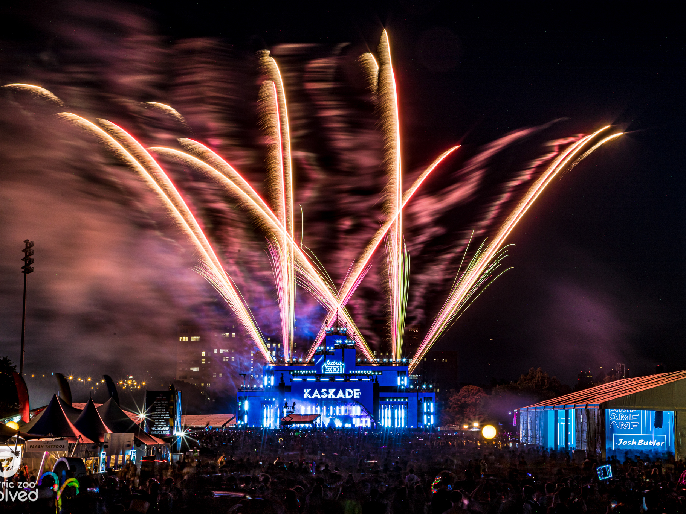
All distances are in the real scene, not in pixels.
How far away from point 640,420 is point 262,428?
143 ft

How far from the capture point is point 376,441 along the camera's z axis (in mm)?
36921

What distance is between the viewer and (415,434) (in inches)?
1854

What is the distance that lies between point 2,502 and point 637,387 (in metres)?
24.0

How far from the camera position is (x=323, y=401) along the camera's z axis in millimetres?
77575

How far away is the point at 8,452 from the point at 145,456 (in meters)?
5.24

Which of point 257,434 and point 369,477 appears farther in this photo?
point 257,434

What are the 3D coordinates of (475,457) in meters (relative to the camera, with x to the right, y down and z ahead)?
(5.13, 7.75, 24.70)

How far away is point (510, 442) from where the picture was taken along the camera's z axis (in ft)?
140

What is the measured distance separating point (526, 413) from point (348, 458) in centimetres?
1998

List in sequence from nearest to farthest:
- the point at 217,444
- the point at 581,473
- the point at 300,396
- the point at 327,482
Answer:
the point at 327,482 < the point at 581,473 < the point at 217,444 < the point at 300,396

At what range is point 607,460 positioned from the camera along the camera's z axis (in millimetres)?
22201

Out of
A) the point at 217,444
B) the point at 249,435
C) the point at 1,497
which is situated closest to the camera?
the point at 1,497

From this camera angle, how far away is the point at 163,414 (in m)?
23.3

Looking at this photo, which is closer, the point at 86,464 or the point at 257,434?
the point at 86,464

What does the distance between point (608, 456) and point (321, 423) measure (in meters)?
53.0

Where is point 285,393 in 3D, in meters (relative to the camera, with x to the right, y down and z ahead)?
(-7.05, 16.73, 78.42)

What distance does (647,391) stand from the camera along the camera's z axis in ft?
83.2

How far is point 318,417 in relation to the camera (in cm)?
7258

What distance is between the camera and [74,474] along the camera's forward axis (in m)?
14.8

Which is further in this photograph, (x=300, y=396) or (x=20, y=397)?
(x=300, y=396)

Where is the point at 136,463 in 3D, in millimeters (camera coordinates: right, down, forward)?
(-7599, 7587, 23596)

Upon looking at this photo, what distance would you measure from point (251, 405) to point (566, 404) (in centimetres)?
5512
